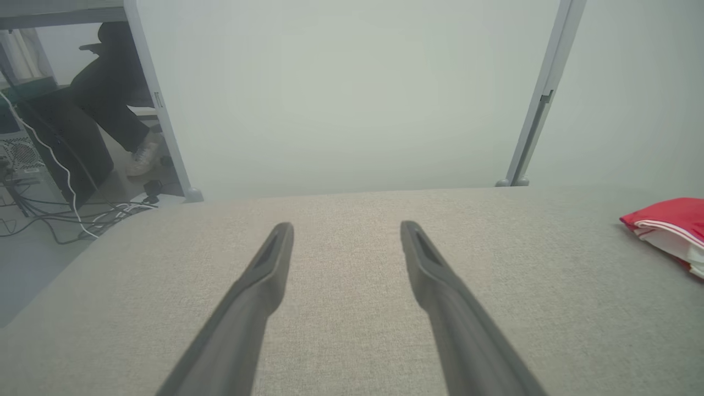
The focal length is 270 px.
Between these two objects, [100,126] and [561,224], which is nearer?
[561,224]

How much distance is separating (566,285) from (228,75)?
743mm

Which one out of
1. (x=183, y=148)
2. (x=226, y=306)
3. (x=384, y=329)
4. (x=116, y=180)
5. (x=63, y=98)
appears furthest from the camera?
(x=116, y=180)

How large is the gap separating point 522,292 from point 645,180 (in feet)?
3.671

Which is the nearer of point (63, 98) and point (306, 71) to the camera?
point (306, 71)

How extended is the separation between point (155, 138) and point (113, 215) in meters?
0.627

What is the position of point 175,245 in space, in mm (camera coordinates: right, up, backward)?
(-244, -48, -369)

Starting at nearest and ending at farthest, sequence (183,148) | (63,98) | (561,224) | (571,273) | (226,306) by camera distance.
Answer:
1. (226,306)
2. (571,273)
3. (561,224)
4. (183,148)
5. (63,98)

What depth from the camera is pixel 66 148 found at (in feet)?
3.319

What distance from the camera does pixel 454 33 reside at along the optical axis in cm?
62.7

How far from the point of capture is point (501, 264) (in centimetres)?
32.3

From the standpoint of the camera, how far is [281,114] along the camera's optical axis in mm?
686

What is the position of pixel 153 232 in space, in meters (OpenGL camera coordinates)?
(-0.296, -0.034, -0.395)

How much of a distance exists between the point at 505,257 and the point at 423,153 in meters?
0.505

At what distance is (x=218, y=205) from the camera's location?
46.3cm

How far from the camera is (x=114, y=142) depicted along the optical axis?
150.6 cm

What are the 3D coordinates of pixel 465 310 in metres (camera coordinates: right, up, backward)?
(0.028, -0.025, -0.066)

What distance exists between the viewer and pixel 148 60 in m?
0.591

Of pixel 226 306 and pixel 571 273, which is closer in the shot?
pixel 226 306

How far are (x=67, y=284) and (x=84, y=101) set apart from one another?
1.360 meters

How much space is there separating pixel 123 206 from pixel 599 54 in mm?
1892

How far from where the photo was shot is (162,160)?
1655mm

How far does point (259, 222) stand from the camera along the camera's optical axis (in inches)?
16.23
